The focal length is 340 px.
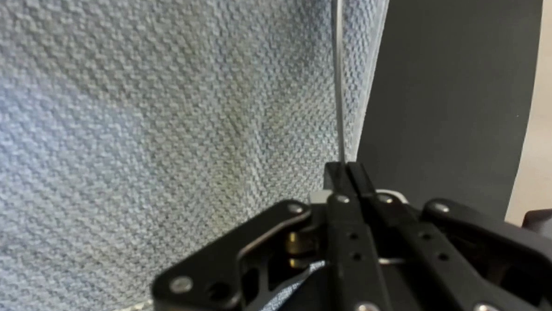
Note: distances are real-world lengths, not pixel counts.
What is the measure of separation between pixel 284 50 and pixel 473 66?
185 millimetres

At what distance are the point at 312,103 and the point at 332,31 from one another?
38mm

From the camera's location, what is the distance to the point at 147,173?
0.485 ft

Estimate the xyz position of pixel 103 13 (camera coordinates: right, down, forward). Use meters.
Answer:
(-0.061, -0.050, 0.122)

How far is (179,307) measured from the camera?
3.13 inches

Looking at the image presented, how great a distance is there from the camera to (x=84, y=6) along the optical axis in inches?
4.68

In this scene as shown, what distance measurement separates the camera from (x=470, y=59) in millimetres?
264

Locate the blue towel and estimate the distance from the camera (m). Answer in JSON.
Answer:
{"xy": [171, 150], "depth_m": 0.150}

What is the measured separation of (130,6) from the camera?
0.126 meters

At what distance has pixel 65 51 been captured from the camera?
0.393 feet

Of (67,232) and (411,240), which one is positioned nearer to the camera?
(411,240)

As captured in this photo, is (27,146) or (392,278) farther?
(27,146)

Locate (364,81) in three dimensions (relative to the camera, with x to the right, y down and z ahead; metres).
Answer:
(0.052, -0.043, 0.199)

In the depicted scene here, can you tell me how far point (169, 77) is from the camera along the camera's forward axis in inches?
5.56

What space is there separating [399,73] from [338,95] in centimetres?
6.7

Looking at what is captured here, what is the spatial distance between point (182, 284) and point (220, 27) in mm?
105

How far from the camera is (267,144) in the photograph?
17.6cm

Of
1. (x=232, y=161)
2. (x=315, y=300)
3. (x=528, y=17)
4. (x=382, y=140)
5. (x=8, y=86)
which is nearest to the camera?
(x=315, y=300)
